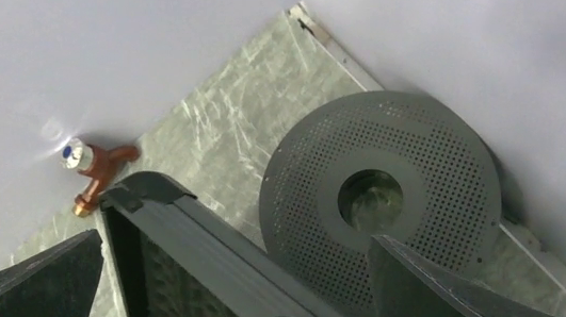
Operator: Right or left: which way to slide the gripper toward the dark round spool at pixel (375, 135)?
Robot: right
Operator: fingertips to the dark round spool at pixel (375, 135), forward component along the tool axis only (mm)? Just the number.
Robot: 210
